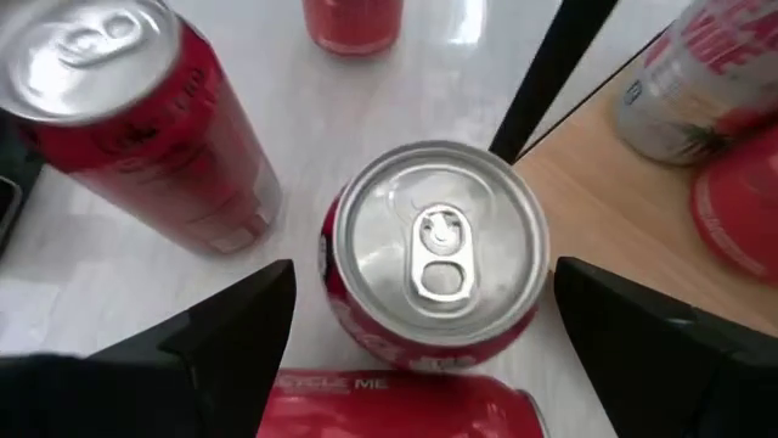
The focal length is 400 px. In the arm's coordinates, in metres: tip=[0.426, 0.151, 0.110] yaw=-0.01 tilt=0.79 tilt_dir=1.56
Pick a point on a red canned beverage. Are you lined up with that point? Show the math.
Red canned beverage: at (433, 248)
Where the gripper would land, going straight down: (425, 285)
Error right in the picture ≈ 0.001 m
Error up in the picture ≈ 0.006 m
Picture right, in the arm's axes = (cos(yaw), sin(yaw)) = (cos(-0.01), sin(-0.01)) = (1.000, -0.010)
Picture up, in the arm's axes = (-sin(yaw), cos(yaw)) = (0.010, 1.000)
Move = error right · picture right + error up · picture up = 0.001 · (1.000, -0.010) + 0.006 · (0.010, 1.000) = (0.001, 0.006) m
Goal = tip + move = (0.426, 0.151) + (0.001, 0.006) = (0.427, 0.157) m
Distance to move = √(0.001² + 0.006²) = 0.006 m
Lined up (within 0.02 m)? 0.006 < 0.02, so yes
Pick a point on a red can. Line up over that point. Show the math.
Red can: at (401, 408)
Where the gripper would land, going straight down: (425, 285)
Error right in the picture ≈ -0.005 m
Error up in the picture ≈ -0.031 m
Picture right, in the arm's axes = (cos(yaw), sin(yaw)) = (cos(-0.01), sin(-0.01)) = (1.000, -0.010)
Picture up, in the arm's axes = (-sin(yaw), cos(yaw)) = (0.010, 1.000)
Move = error right · picture right + error up · picture up = -0.005 · (1.000, -0.010) + (-0.031) · (0.010, 1.000) = (-0.005, -0.031) m
Goal = tip + move = (0.426, 0.151) + (-0.005, -0.031) = (0.421, 0.120) m
Distance to move = √((-0.005)² + (-0.031)²) = 0.031 m
Lined up already (within 0.02 m)? 0.031 ≥ 0.02, so no
